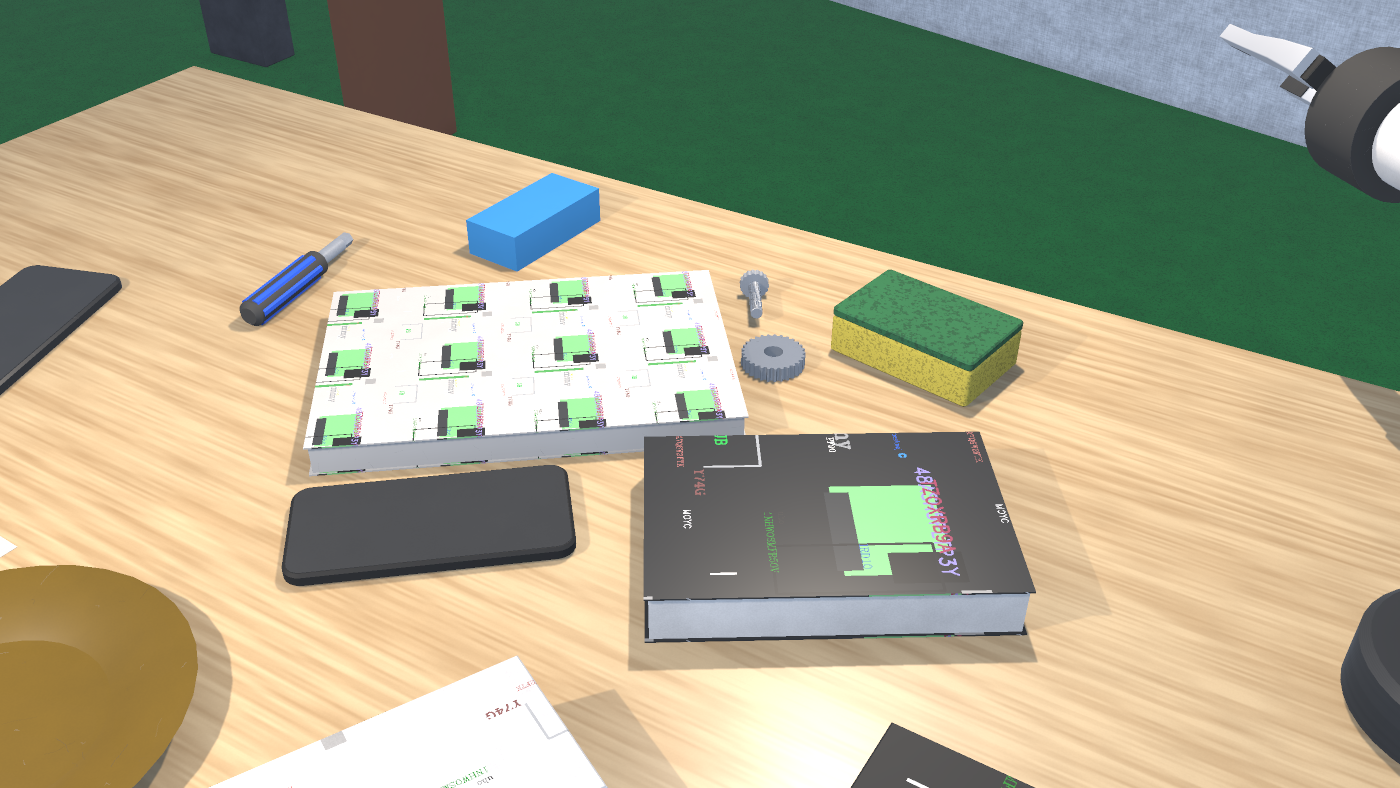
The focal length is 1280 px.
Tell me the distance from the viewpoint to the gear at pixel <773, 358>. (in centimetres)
I'd estimate 77.9 centimeters.
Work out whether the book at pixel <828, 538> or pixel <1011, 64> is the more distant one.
My answer is pixel <1011, 64>.
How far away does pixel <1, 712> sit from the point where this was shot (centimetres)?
Close to 55.8 centimeters.
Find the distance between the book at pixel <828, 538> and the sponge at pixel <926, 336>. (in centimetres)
About 18.9 centimeters apart.
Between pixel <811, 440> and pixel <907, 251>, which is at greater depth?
Pixel <907, 251> is the farther one.
